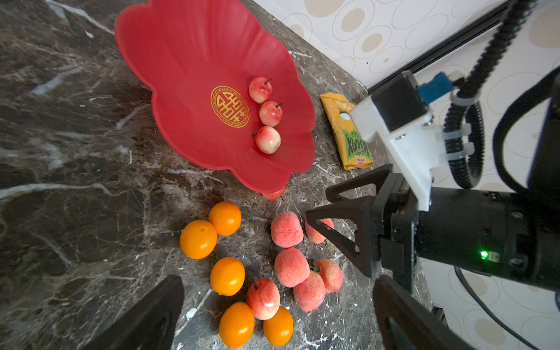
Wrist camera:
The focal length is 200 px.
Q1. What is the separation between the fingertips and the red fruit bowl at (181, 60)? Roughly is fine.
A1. 26 cm

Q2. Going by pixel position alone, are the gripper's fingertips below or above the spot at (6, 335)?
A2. above

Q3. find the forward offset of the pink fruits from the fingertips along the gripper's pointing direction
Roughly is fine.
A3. 9 cm

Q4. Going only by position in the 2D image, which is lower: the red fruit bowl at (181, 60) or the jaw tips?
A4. the jaw tips

